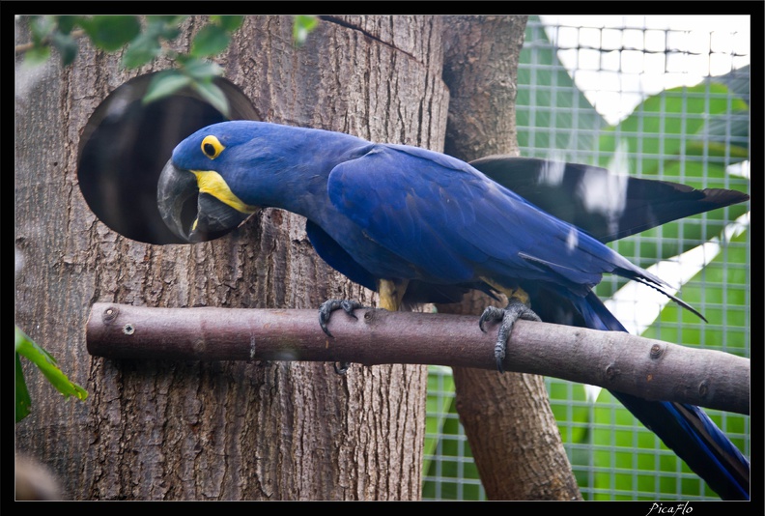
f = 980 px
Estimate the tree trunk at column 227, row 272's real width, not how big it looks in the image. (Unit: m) 0.583 m
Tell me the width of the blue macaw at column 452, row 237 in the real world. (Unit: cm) 19.7 cm
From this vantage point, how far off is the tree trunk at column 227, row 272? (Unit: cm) 134.6 cm
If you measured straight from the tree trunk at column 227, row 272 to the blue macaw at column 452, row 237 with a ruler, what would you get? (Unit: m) 0.320 m
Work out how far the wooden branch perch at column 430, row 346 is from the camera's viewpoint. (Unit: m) 1.214 m
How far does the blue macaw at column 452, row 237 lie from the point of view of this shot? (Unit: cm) 124.8 cm
